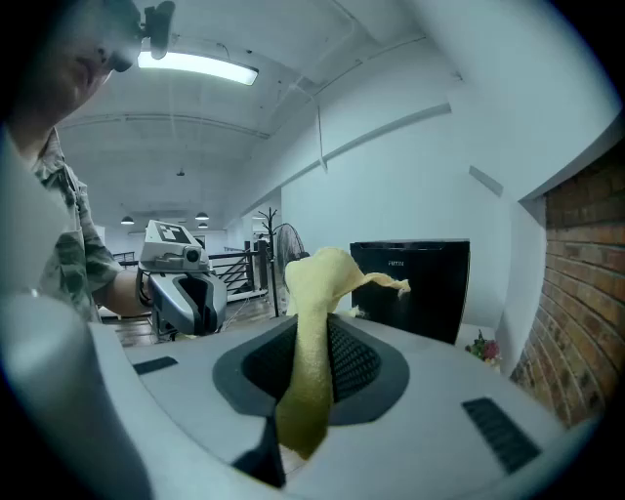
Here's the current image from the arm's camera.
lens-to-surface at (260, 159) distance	2.88 metres.
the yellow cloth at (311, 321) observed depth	0.10 metres.
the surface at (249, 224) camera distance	3.87 metres.
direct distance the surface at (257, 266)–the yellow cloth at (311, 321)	3.57 metres.
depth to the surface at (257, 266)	3.36 metres.
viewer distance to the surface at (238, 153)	3.08 metres.
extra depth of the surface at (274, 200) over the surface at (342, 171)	1.65 metres.
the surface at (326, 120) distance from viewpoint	1.38 metres.
